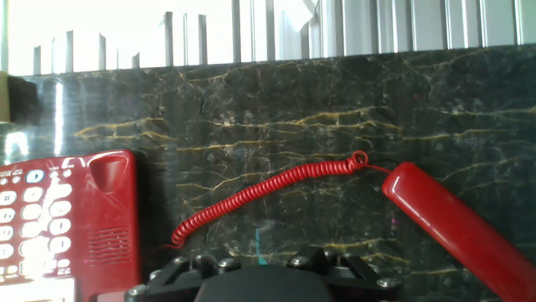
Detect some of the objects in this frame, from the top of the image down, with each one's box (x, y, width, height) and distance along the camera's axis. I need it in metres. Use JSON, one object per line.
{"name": "red coiled cord", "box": [172, 150, 218, 98], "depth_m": 0.413}
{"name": "red telephone handset", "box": [0, 150, 142, 152], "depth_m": 0.397}
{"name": "red telephone handset", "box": [383, 162, 153, 140], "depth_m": 0.384}

